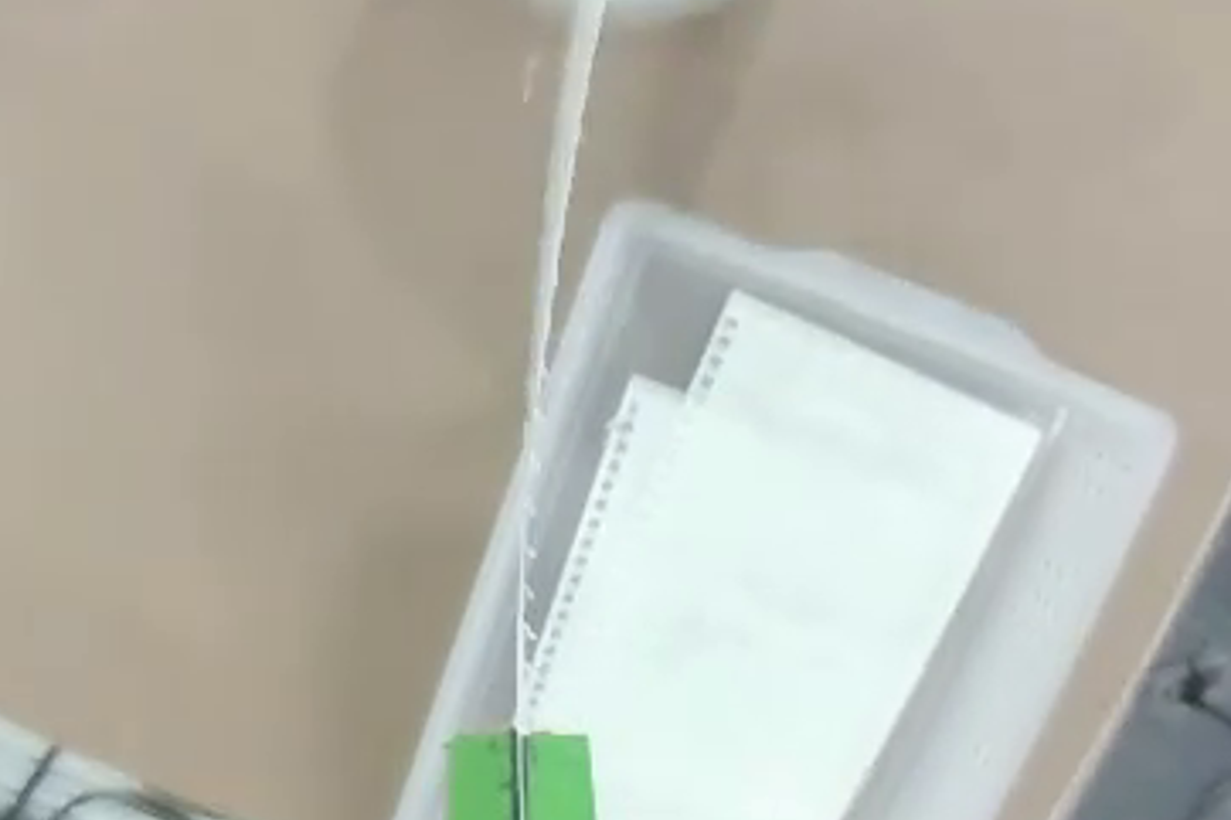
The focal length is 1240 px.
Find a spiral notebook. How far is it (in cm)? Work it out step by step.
Pixel: (787, 522)
Edge pixels: (577, 531), (917, 687)
Size in the image = √((917 - 577)² + (687 - 531)²) = 374 px
Physical size ≈ 15.8 cm
Depth = focal length · physical size / size in the image = 1240 · 15.8 / 374 = 52.4 cm
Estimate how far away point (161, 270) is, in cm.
47.0
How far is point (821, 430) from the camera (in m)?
0.486
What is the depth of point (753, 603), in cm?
50.6
